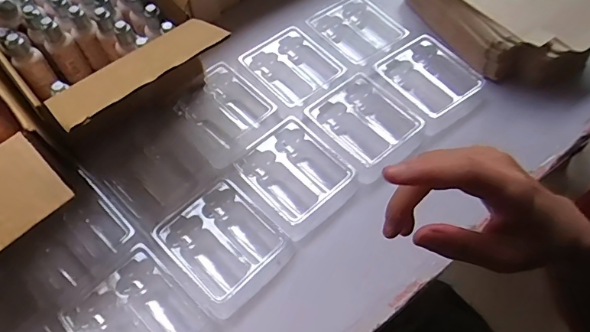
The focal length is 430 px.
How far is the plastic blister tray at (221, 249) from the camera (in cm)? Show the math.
Edges: (183, 206), (260, 290)
True span ~ 10.2 cm
Apparent span = sqrt((260 - 183)**2 + (290 - 206)**2) = 114 px
Depth = focal length * true span / apparent span = 430 * 10.2 / 114 = 38.5 cm
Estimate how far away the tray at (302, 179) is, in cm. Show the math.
Edges: (258, 139), (332, 213)
True span ~ 10.2 cm
Apparent span = sqrt((332 - 258)**2 + (213 - 139)**2) = 105 px
Depth = focal length * true span / apparent span = 430 * 10.2 / 105 = 41.8 cm
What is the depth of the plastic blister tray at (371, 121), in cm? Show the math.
Edges: (337, 86), (398, 161)
True span ~ 10.1 cm
Apparent span = sqrt((398 - 337)**2 + (161 - 86)**2) = 97 px
Depth = focal length * true span / apparent span = 430 * 10.1 / 97 = 44.8 cm
